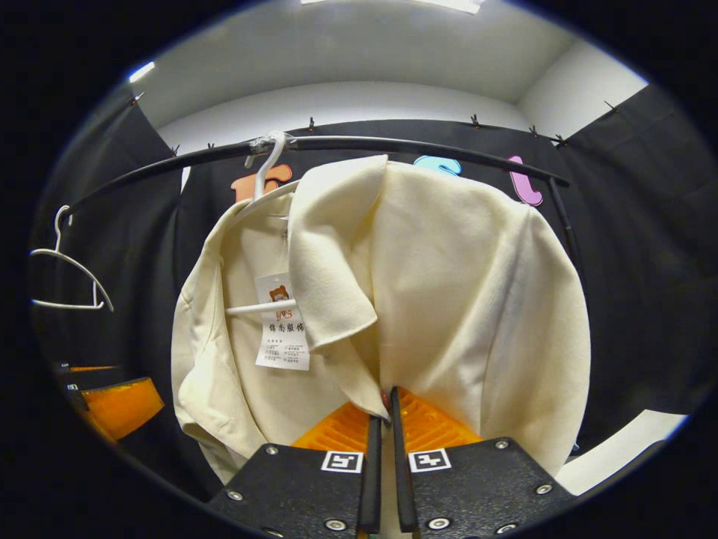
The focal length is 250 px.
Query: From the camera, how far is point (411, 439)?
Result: 3.0 in
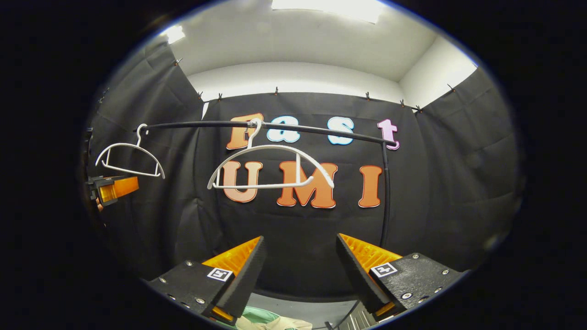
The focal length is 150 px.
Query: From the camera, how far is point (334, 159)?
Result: 39.5 in
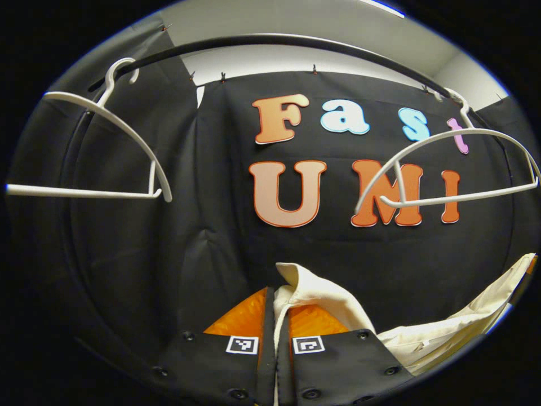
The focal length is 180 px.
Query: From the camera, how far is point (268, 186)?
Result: 30.9 in
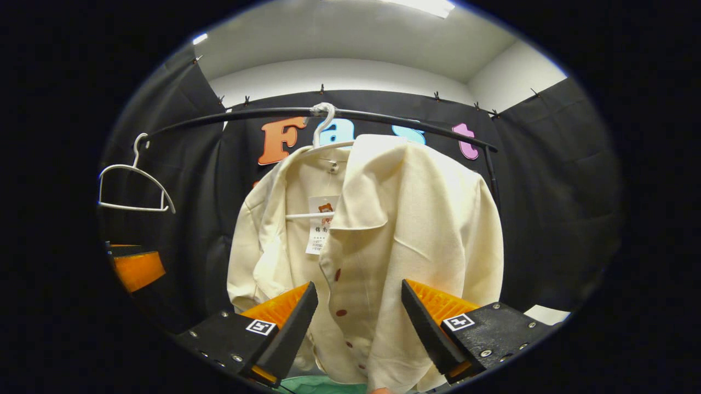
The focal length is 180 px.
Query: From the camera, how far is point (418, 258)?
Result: 5.6 in
